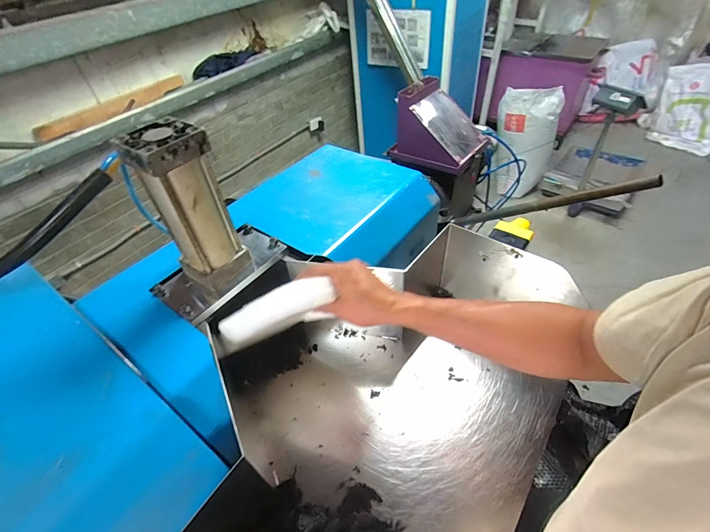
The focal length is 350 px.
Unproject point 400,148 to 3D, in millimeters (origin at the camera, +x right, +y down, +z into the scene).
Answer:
(162, -414, 1255)

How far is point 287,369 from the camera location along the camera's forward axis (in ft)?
2.528

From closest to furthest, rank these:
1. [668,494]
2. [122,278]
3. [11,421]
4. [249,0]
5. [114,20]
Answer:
[668,494], [11,421], [122,278], [114,20], [249,0]

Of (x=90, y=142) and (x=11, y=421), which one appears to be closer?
(x=11, y=421)

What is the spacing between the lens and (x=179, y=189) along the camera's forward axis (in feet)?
1.674

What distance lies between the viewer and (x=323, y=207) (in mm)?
786

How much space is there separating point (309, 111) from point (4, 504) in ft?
8.539

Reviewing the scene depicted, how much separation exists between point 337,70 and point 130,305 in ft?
8.197

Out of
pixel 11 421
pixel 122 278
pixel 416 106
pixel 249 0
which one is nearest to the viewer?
pixel 11 421

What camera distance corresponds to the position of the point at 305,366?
0.793m

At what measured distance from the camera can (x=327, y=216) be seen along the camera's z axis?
2.503ft

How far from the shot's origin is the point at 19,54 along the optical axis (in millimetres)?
1262

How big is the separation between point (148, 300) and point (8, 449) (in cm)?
25.4

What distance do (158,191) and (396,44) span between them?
203.1cm

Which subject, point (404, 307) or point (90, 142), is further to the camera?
point (90, 142)

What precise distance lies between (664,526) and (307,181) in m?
0.801

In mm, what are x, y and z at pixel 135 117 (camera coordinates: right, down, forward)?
(-987, -667, 1592)

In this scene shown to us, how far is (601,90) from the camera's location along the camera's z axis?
191.5 centimetres

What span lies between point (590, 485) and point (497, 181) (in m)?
2.523

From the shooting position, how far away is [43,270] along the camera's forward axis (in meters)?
1.587

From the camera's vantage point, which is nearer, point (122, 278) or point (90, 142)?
point (122, 278)

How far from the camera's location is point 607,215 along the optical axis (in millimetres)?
2396

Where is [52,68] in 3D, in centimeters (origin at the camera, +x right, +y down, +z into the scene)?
(-125.6, -82.3, 147.1)
